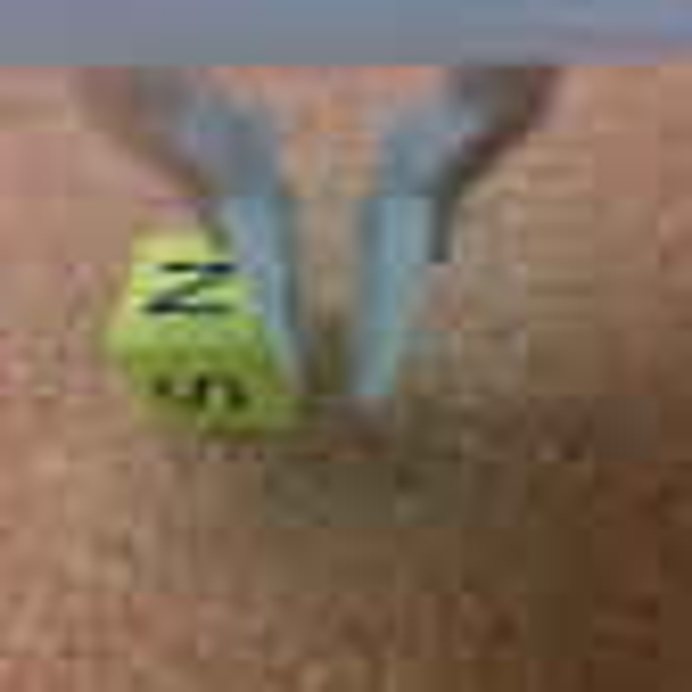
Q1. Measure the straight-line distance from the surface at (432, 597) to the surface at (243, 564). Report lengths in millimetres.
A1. ~42 mm.

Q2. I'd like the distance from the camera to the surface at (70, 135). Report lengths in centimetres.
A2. ~28.3 cm.

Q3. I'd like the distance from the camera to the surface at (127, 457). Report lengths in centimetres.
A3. ~20.8 cm.

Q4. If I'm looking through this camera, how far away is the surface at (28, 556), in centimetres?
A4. ~19.7 cm.

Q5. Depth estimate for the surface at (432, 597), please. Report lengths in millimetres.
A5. ~179 mm.

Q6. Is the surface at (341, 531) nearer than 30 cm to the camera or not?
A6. Yes.

